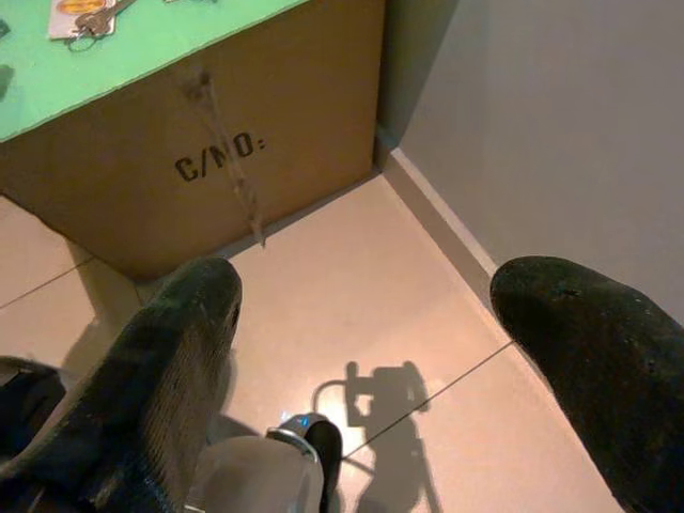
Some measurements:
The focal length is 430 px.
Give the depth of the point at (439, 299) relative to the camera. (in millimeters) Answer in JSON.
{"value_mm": 757}
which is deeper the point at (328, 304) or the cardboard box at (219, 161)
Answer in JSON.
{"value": "point at (328, 304)"}
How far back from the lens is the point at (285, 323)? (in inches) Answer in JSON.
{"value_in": 29.9}
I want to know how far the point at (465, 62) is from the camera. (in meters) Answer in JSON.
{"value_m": 0.514}
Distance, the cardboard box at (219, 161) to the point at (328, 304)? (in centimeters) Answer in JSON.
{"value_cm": 32.1}
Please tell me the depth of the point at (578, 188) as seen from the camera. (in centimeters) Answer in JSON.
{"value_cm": 46.4}
